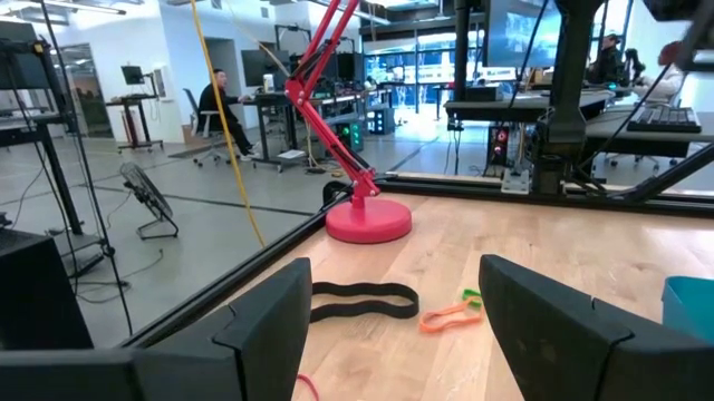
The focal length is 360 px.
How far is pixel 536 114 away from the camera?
115.8cm

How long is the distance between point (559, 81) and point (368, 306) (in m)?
0.518

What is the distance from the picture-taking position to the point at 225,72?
16.997ft

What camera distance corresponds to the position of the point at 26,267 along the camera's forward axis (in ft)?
4.244

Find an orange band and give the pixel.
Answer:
(447,319)

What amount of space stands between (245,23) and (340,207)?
17.755ft

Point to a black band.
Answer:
(363, 300)

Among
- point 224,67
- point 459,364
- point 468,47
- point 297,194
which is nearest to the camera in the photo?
point 459,364

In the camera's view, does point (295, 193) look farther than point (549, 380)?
Yes

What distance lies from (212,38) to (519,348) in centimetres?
592.8

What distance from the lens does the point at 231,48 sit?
516.3 centimetres

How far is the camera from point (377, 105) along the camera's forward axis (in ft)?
15.510

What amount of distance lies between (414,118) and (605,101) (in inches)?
137.66

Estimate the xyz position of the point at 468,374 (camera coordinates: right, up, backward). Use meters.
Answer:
(0.091, -0.144, -0.304)

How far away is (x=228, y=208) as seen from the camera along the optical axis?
10.302 feet

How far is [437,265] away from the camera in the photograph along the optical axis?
481mm

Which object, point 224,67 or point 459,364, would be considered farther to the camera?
point 224,67

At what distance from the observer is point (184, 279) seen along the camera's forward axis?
203.0 cm

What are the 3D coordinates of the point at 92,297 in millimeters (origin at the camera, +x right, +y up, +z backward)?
(-1398, -488, -1865)
